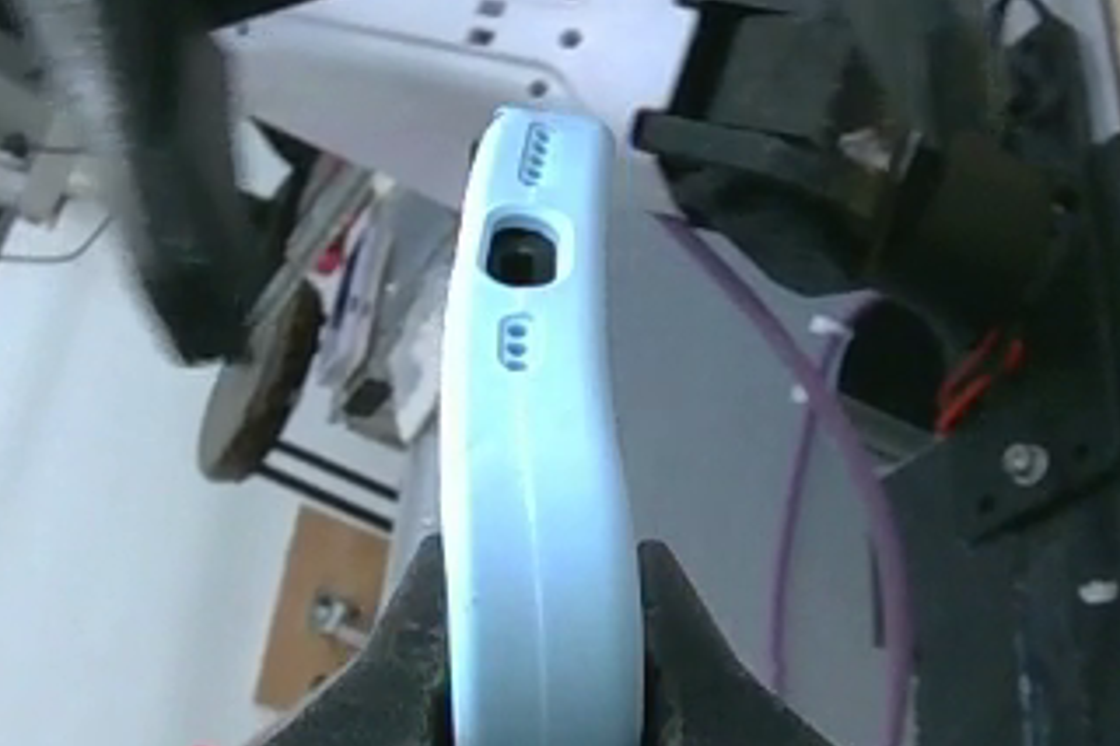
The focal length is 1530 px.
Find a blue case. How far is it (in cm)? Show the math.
Position in the image: (537, 523)
Opposite edges: (452, 658), (638, 649)
Size in the image = sqrt((638 - 452)**2 + (658 - 649)**2) = 186 px
Actual size ~ 1.1 cm
Depth = focal length * actual size / size in the image = 1530 * 1.1 / 186 = 9.0 cm
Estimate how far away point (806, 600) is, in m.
0.573
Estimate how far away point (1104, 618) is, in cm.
44.2
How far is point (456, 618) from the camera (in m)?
0.091
